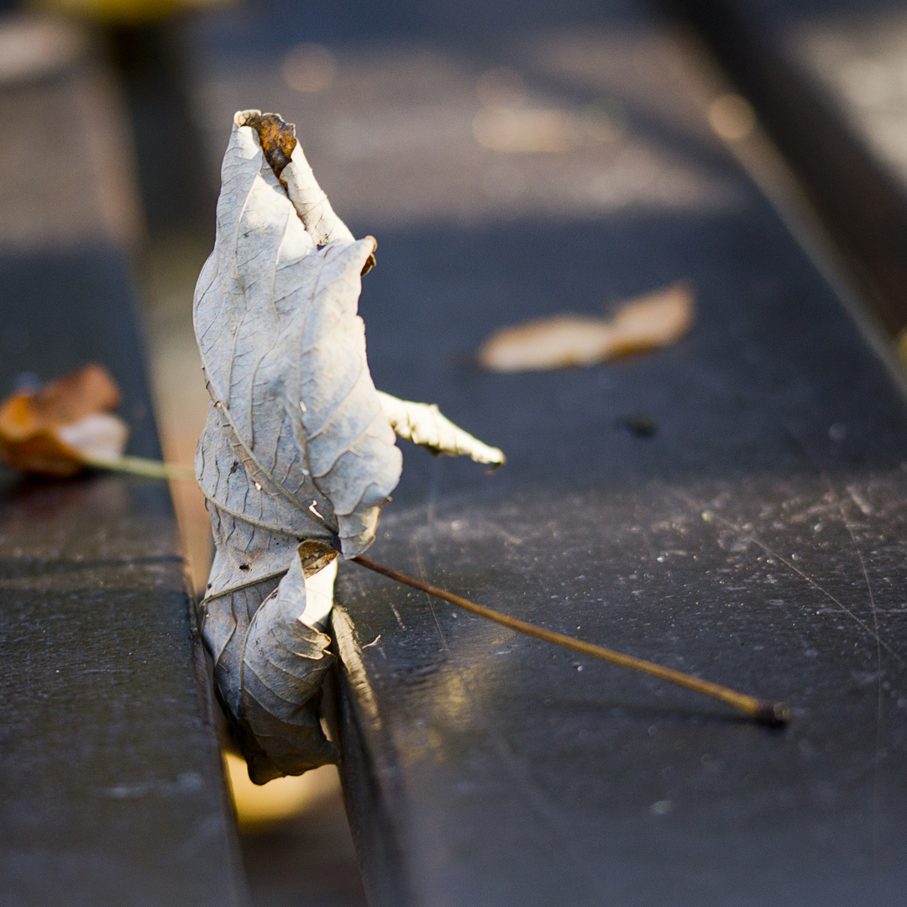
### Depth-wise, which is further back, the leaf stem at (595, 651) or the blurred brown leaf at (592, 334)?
The blurred brown leaf

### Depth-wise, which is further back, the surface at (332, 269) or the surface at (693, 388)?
The surface at (693, 388)

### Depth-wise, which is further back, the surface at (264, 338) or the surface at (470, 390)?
The surface at (470, 390)

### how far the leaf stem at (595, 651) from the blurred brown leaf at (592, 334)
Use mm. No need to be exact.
Around 102 millimeters

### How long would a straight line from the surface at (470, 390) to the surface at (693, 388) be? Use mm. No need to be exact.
Around 41 millimeters

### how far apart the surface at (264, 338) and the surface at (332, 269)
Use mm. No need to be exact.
Around 14 millimeters

